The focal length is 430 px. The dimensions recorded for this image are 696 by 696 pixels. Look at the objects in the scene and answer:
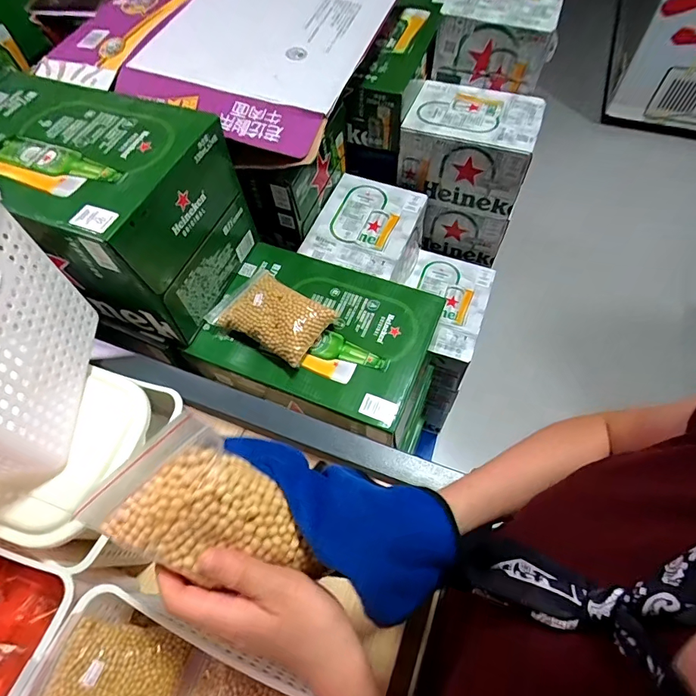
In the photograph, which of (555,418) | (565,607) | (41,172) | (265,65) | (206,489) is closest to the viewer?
(565,607)

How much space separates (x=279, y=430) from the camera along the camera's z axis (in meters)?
0.55

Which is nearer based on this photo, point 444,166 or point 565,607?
point 565,607

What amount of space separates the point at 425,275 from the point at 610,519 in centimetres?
74.8

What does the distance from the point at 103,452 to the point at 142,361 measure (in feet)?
0.50

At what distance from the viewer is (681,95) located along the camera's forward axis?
1998 mm

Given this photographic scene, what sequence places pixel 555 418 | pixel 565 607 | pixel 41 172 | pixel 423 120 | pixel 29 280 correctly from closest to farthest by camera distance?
pixel 565 607
pixel 29 280
pixel 41 172
pixel 423 120
pixel 555 418

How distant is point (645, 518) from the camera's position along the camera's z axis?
0.747ft

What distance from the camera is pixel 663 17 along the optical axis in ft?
5.50

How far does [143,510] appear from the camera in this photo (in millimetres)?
274

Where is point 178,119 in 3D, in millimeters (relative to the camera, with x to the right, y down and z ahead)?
(-221, -299, 557)

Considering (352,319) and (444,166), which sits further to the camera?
(444,166)

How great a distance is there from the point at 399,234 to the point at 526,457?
536 mm

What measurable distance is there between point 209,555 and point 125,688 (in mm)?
357

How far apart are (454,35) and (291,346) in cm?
72.5

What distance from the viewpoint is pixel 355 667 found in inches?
10.37

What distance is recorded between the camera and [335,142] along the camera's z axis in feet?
2.71

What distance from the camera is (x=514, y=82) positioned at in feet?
2.83

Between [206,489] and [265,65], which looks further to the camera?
[265,65]

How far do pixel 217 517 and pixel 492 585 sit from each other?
16.8 centimetres

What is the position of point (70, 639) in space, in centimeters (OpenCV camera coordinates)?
(-29.8, 31.3, 45.8)

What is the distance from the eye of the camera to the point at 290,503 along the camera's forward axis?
293 millimetres

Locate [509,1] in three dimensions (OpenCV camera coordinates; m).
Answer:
(0.310, -0.663, 0.818)
